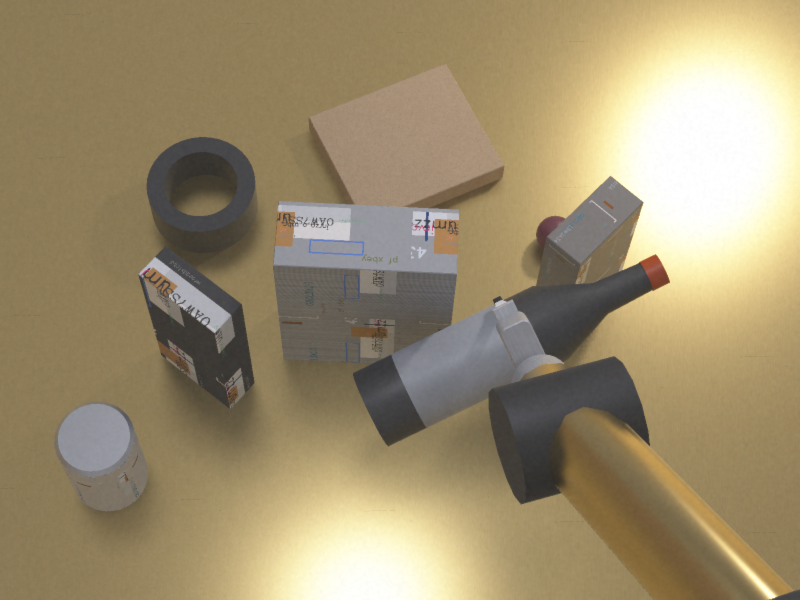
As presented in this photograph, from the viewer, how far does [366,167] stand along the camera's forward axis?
1.72m

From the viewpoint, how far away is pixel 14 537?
1.56 meters

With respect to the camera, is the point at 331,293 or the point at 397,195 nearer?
the point at 331,293

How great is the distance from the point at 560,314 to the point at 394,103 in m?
0.39

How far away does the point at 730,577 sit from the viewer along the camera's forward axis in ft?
3.25

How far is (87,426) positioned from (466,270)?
435mm

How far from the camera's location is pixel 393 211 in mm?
1481

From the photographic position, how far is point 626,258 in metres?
1.71

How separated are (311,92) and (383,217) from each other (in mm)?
354

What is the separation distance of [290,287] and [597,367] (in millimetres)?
383

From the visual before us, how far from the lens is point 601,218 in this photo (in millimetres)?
1530

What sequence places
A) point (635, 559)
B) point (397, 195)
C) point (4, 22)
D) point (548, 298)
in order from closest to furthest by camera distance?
point (635, 559), point (548, 298), point (397, 195), point (4, 22)

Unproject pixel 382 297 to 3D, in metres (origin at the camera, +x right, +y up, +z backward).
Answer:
(-0.016, 0.002, -1.506)

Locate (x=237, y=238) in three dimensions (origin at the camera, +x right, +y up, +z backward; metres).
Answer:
(-0.170, 0.064, -1.699)

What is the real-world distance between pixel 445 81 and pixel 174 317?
1.458 ft

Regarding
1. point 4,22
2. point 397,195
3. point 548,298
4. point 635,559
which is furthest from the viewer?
point 4,22

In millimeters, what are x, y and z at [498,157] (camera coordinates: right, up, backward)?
(105, 151, -1725)

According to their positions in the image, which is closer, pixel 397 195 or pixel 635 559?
pixel 635 559

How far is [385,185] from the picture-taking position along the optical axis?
1708mm

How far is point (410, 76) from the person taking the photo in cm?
179.8

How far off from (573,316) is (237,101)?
507 millimetres

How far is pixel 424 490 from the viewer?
1.59 m

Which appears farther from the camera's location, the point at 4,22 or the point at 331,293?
the point at 4,22
